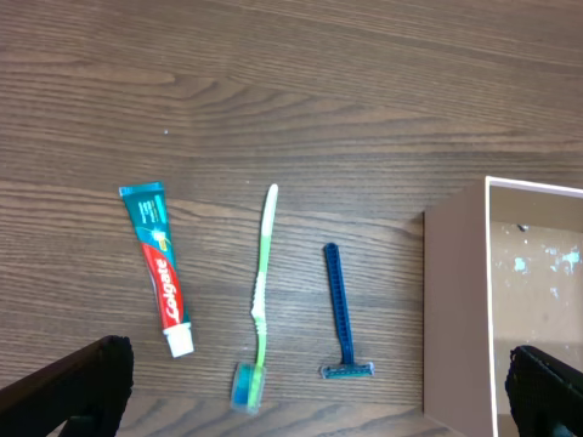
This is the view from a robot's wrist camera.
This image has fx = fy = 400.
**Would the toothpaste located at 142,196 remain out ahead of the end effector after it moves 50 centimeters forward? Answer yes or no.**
No

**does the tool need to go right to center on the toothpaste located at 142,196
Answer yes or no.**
No

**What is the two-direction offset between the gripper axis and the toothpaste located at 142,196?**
Left: 14.5 centimeters, down: 5.4 centimeters

